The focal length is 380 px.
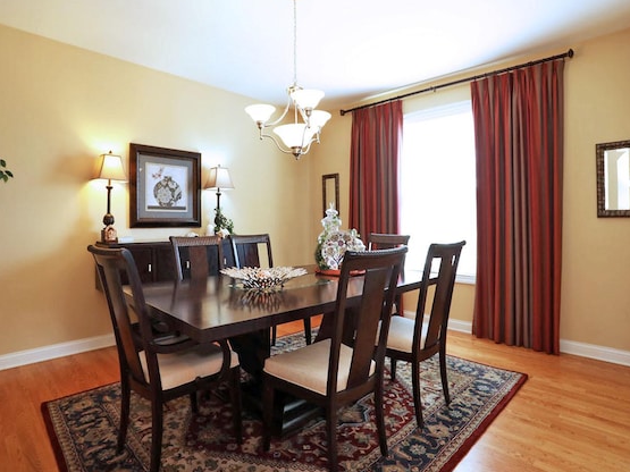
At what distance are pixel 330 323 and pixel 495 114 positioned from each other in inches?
102

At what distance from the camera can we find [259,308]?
1685mm

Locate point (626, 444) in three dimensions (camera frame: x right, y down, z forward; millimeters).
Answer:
(1594, 1067, 1893)

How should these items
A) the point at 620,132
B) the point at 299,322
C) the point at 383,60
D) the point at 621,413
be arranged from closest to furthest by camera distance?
the point at 621,413 → the point at 620,132 → the point at 383,60 → the point at 299,322

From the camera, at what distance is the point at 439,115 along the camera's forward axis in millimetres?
4003

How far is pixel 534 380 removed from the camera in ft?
8.73

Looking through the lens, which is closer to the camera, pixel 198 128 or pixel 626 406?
pixel 626 406

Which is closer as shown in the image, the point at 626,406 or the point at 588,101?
the point at 626,406

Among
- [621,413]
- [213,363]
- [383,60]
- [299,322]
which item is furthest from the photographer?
[299,322]

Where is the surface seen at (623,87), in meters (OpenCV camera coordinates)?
(2.44, -1.17, 2.90)

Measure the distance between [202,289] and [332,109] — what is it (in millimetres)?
3561

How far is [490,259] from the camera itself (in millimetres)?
3537

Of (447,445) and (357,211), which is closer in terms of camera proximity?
(447,445)

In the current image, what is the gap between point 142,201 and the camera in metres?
3.70

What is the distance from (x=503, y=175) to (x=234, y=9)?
267 cm

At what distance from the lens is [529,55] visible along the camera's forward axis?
3.33 m

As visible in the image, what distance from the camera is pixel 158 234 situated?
384 cm

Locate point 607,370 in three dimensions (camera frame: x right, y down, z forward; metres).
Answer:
(2.25, 1.03, 2.84)

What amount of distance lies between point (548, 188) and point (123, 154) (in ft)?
12.7

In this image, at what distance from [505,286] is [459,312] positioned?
0.61m

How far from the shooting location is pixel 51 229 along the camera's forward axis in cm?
324

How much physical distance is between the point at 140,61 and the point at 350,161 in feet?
8.17

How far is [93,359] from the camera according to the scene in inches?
127
